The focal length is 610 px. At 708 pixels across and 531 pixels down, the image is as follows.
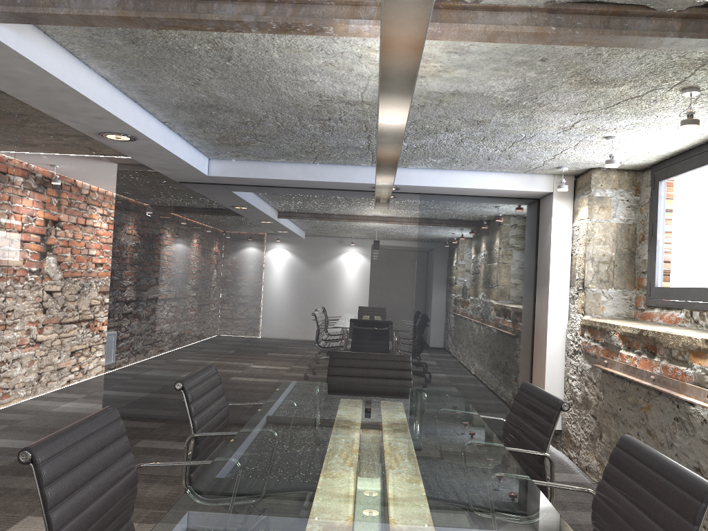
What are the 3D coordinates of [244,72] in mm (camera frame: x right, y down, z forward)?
(-490, -863, 2740)

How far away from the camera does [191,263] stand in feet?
17.1

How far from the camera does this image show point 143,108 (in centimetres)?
344

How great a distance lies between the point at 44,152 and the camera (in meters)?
4.09

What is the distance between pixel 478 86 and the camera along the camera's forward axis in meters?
2.76

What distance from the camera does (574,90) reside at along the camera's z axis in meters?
2.76

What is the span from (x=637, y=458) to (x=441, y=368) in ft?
11.3

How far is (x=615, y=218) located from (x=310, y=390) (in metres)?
2.69

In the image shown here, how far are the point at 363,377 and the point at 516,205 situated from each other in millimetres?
2381

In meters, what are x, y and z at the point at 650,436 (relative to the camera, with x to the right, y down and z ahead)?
(1.58, 0.91, 3.26)

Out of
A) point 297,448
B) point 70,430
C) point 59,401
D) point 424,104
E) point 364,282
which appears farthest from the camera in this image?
point 364,282

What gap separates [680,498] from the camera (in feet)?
4.62

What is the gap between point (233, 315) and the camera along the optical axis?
519 centimetres

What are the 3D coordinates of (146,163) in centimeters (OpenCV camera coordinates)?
(-149, -73, 440)

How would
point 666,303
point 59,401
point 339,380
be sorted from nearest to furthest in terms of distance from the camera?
point 339,380
point 666,303
point 59,401

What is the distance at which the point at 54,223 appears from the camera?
14.0ft

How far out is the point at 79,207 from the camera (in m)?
4.61

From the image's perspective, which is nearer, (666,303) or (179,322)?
(666,303)

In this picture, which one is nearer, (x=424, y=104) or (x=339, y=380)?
(x=424, y=104)

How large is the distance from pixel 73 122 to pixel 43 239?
3.95 feet

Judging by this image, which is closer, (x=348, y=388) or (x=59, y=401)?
(x=348, y=388)

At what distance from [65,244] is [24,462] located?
11.2ft

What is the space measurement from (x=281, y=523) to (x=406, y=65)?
98cm
